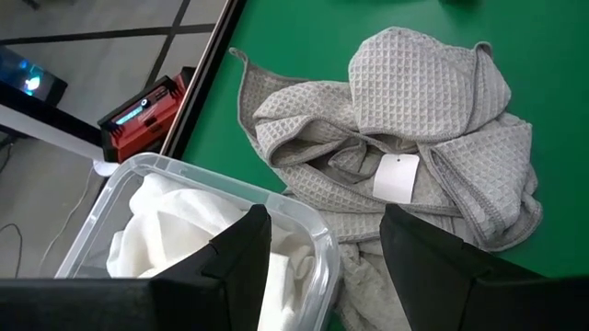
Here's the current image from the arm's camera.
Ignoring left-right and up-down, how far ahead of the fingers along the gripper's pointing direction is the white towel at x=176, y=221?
In the gripper's forward direction, the gap from the tips to the white towel at x=176, y=221 measures 6.8 centimeters.
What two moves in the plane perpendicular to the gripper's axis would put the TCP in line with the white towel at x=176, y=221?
In the gripper's own frame, pointing the fingers straight at the white towel at x=176, y=221 calls for a shift of 8.7 centimeters left and 4.0 centimeters down.
